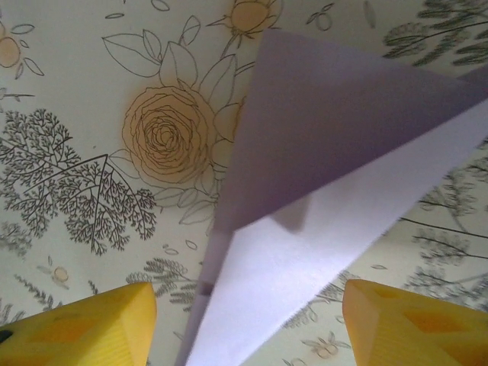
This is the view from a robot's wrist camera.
Q1. What is the distance that the fingertips are from the paper at (285, 255)?
A1. Distance is 26 millimetres.

